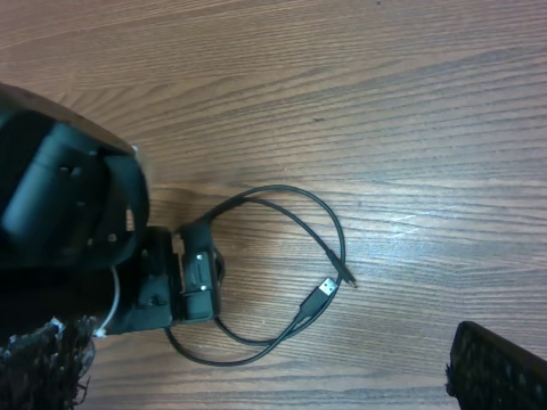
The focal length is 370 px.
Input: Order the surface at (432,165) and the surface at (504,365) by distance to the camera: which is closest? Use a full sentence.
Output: Measured from the camera, the closer of the surface at (432,165) and the surface at (504,365) is the surface at (504,365).
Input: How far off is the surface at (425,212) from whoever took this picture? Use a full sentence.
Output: The camera depth at the surface at (425,212) is 12.6 inches.
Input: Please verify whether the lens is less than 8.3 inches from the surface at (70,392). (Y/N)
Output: Y
